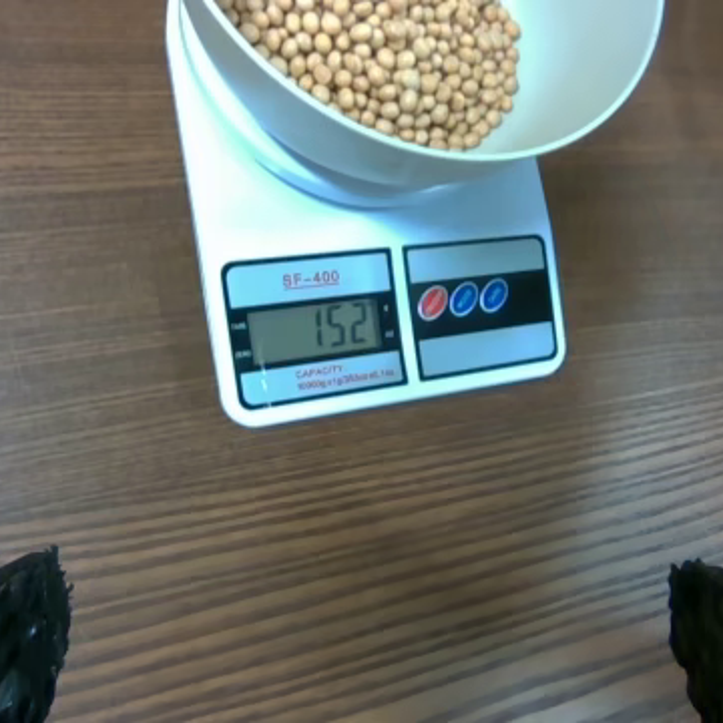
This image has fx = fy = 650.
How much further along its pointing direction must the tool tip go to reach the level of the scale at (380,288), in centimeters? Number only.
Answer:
18
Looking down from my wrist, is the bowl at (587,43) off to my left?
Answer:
No.
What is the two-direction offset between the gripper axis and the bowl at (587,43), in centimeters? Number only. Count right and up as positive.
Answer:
8, 7
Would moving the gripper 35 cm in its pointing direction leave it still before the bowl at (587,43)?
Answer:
No.
